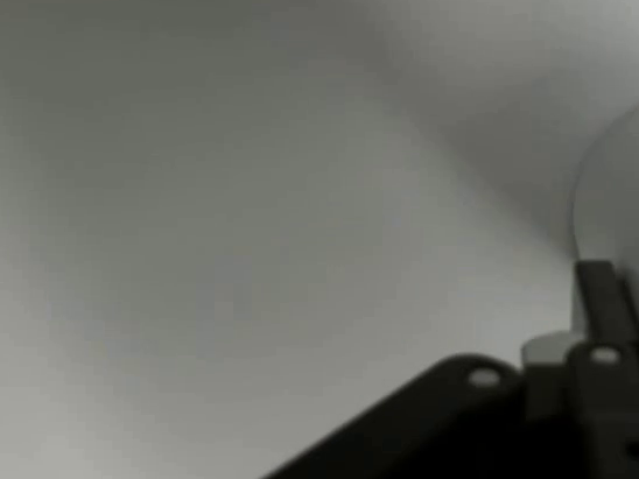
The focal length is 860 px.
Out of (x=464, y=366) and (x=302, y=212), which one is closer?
(x=464, y=366)

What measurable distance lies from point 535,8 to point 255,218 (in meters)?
0.11

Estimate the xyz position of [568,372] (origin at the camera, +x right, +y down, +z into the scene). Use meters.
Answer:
(0.036, 0.020, 0.121)

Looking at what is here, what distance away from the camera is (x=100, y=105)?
0.899 feet

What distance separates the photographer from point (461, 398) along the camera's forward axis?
4.52 inches

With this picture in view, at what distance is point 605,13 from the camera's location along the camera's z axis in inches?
9.23

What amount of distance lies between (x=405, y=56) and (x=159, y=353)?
12.6cm

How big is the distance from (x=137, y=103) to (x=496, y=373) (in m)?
0.18

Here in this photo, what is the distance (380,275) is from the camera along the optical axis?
0.27 metres

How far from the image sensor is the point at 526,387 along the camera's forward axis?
12.4cm

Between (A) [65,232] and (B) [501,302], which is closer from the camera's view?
(B) [501,302]

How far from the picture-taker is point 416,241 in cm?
26.5

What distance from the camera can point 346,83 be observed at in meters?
0.26

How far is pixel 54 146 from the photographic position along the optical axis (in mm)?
281

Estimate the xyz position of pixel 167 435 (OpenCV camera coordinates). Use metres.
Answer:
(-0.049, 0.065, 0.301)

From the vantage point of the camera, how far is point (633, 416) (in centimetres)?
10.1

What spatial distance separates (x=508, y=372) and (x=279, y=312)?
165 millimetres

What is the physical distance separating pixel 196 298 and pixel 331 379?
0.165 ft

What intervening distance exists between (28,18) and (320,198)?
0.10m

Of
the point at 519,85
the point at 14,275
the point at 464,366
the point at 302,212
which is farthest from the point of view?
the point at 14,275

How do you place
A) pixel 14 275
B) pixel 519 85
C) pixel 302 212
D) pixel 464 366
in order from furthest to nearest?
pixel 14 275 → pixel 302 212 → pixel 519 85 → pixel 464 366

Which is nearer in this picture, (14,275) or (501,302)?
(501,302)

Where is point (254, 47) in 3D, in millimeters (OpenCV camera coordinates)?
(-18, -57, 259)
